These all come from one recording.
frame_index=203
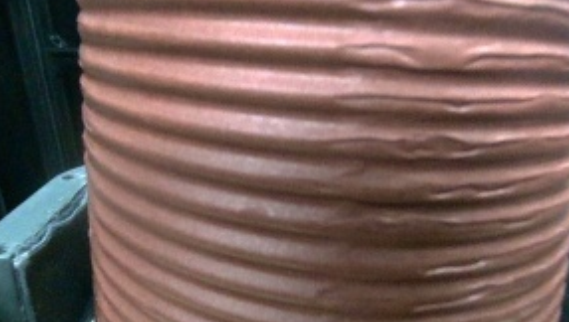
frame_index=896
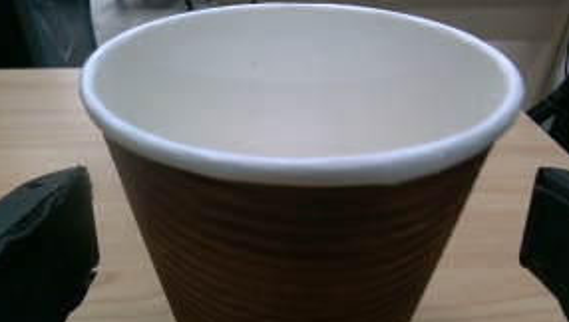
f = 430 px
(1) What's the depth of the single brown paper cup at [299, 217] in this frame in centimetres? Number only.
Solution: 6.1
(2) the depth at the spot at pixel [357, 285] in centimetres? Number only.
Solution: 7.3
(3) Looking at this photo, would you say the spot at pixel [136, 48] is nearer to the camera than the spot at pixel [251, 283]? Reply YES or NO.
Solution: NO
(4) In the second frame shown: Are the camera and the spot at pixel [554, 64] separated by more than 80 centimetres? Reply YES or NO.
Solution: YES
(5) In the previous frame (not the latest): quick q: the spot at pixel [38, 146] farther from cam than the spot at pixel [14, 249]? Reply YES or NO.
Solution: YES
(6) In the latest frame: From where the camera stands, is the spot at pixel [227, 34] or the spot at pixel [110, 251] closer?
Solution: spot at pixel [227, 34]
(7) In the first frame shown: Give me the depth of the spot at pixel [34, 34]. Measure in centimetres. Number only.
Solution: 106.5
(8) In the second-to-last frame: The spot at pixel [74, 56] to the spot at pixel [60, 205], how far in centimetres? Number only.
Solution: 122.6
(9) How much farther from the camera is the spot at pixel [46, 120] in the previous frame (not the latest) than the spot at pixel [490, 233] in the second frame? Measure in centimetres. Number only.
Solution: 96.6
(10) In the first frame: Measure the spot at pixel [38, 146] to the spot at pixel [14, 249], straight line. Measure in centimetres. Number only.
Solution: 134.4
